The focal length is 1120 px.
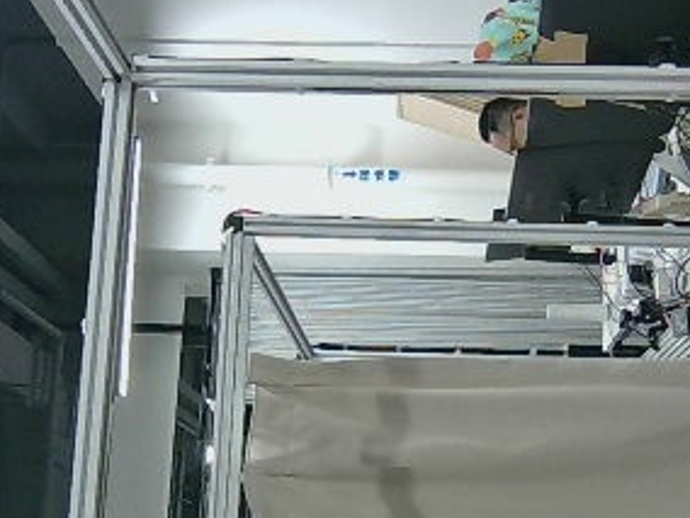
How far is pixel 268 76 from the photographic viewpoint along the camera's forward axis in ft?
4.485

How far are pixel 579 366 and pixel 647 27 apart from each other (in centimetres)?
72.3

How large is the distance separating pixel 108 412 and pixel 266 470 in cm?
60.7

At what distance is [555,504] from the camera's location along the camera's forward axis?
1810mm

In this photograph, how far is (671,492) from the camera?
179.8cm

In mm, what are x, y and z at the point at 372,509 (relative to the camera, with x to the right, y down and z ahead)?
(46, 416, 1837)

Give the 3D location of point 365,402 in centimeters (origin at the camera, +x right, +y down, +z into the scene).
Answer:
(3.5, 24.2, 188.3)

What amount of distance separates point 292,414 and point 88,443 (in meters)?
0.646

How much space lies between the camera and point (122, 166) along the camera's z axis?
139.5 cm

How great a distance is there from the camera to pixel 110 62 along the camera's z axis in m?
1.346

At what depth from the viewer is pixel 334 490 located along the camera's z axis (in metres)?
1.851

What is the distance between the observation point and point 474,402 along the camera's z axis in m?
1.866

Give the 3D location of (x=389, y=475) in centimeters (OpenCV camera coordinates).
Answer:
(7.5, 36.0, 184.8)

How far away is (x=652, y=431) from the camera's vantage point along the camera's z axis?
1824mm

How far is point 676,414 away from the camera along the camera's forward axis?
1.828 m
